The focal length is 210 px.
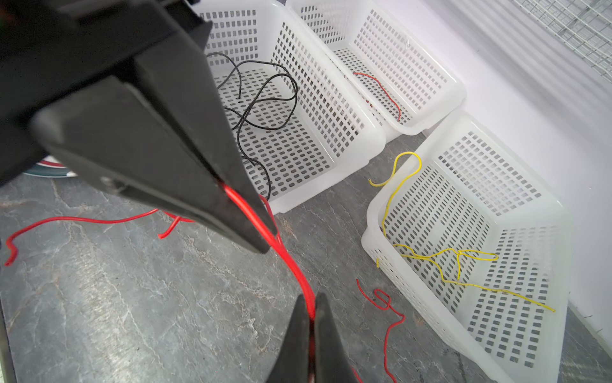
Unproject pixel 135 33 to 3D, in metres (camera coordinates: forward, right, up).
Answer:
(0.061, -0.050, 0.040)

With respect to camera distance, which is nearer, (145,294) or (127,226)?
(145,294)

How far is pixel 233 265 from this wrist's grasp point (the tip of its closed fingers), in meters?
0.23

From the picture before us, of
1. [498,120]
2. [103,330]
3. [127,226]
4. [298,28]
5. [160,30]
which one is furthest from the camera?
[498,120]

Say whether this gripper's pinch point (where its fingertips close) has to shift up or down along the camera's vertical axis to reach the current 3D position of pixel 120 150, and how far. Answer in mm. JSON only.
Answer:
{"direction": "up", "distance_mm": 59}

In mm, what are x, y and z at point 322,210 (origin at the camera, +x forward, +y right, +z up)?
(361, 22, -41)

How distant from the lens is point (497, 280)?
1.173 feet

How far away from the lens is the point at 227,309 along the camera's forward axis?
0.27m

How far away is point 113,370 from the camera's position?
0.22m

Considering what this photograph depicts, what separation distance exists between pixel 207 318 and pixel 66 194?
0.758ft

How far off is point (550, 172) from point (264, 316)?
1.831ft

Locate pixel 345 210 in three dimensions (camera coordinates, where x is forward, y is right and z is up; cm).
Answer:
(37.3, 6.3, -4.2)

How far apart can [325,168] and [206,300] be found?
0.26 metres

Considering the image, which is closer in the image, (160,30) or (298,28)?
(160,30)

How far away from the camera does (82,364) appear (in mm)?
214

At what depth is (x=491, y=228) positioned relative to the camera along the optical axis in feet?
1.45

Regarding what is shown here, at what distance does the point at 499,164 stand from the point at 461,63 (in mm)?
212

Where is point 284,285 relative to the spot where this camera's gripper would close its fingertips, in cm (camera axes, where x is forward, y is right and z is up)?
(20.1, -3.3, -7.9)

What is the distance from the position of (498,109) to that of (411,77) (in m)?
0.19

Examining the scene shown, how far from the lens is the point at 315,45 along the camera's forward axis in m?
0.37

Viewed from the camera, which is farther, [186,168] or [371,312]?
[371,312]

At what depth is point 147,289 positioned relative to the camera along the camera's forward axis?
0.830ft

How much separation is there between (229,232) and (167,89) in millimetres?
53

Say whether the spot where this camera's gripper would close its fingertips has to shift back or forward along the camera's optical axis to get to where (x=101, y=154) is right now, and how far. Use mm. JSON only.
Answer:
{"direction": "back", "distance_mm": 39}

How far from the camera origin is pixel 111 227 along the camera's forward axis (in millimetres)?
269

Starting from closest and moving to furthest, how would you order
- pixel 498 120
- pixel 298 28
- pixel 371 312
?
1. pixel 371 312
2. pixel 298 28
3. pixel 498 120

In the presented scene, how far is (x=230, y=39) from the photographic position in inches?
15.12
